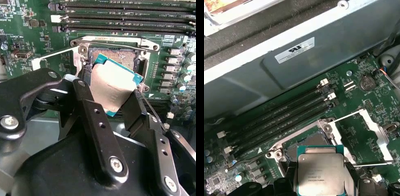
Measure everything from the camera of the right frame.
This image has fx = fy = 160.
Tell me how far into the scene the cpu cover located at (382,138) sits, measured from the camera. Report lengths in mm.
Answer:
155 millimetres
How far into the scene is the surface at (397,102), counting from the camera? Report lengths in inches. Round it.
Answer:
9 inches
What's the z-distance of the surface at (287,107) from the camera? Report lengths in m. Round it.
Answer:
0.22 metres
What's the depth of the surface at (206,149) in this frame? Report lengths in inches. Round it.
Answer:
8 inches
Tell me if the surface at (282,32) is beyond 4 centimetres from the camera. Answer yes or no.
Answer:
Yes
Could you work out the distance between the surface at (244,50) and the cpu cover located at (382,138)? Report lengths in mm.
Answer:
146 millimetres
